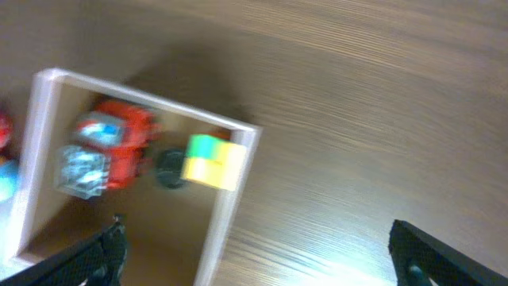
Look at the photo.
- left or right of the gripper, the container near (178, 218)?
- left
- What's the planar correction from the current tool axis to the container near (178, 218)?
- Go 9.6 cm to the left and 15.9 cm down.
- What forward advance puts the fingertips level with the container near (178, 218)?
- About 19.0 cm, forward only.
